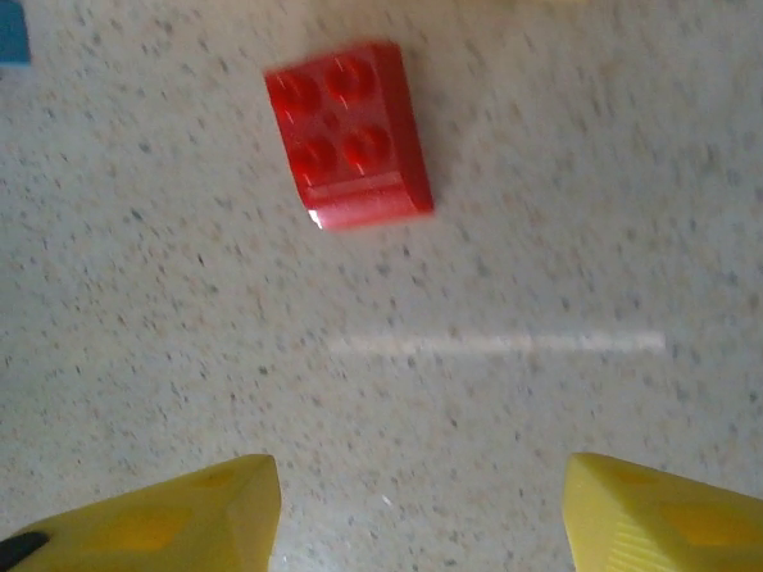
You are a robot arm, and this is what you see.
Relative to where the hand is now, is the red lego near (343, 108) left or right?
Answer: left
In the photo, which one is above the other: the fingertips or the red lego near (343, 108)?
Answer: the red lego near (343, 108)
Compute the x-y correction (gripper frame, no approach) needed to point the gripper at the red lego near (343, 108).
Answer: left by 1.9 cm / up by 5.8 cm
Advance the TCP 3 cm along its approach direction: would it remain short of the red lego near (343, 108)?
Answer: yes
